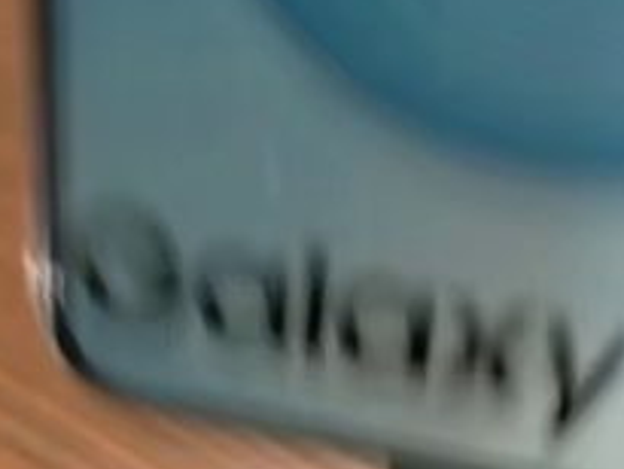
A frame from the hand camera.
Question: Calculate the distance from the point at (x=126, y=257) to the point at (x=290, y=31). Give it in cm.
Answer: 2.1 centimetres

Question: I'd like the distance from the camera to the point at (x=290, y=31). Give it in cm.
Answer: 6.6 centimetres

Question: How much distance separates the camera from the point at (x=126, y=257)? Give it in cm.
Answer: 7.4 centimetres

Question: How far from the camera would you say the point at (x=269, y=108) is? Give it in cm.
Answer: 6.8 centimetres

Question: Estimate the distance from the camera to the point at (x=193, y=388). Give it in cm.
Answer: 7.7 centimetres

